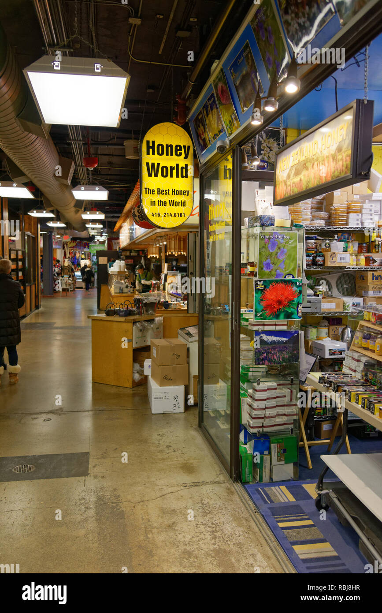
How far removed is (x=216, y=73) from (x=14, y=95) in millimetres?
2042

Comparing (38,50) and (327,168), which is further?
(38,50)

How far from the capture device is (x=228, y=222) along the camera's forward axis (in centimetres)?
383

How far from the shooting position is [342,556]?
269 cm

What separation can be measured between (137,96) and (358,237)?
15.7 feet

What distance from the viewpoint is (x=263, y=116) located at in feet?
9.53

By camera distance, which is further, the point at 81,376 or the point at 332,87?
the point at 81,376

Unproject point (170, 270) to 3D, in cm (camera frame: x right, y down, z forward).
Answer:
(-58, -103, 1278)

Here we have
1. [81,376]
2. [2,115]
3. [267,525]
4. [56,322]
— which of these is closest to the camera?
[267,525]

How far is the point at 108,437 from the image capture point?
456 centimetres

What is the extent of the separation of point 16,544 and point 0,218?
29.9ft

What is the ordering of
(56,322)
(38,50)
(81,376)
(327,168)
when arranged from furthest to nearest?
(56,322), (81,376), (38,50), (327,168)

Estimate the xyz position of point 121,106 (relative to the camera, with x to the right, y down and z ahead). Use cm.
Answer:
(-51, -145, 323)

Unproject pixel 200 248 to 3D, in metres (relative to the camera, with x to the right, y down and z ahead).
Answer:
(0.10, -0.62, 4.73)

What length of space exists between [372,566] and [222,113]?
3352mm

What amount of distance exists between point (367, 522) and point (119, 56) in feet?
20.1

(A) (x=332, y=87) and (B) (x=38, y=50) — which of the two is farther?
(B) (x=38, y=50)

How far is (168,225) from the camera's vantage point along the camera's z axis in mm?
4895

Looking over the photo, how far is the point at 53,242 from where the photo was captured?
101 ft

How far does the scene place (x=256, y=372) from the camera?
3850 millimetres

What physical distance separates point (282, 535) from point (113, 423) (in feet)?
8.33

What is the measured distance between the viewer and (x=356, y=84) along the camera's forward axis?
4.21 meters

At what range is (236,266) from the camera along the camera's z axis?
353 cm
